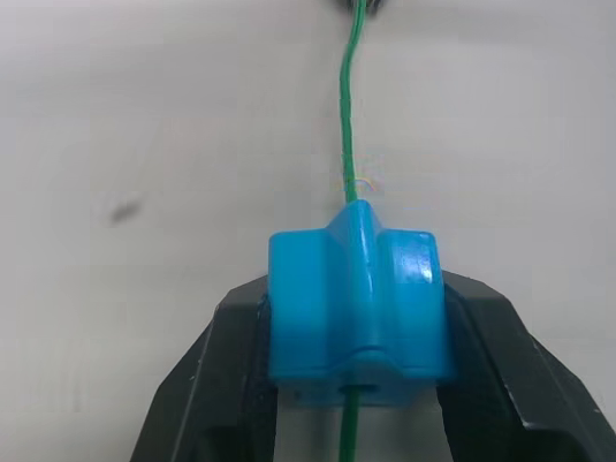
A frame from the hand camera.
- How much distance separates the camera from the blue block at (357, 305)?
- 72 millimeters
- Is point (250, 339) nearer to the camera than point (382, 195), or the other way round?
- point (250, 339)
- Give me the range from the camera to point (290, 271).
- 82 millimeters
- Point (273, 330) or point (324, 6): which one is nearer the camera?
- point (273, 330)
- Measure the straight-line distance from the blue block at (357, 305) to point (372, 292).
- 4 millimeters
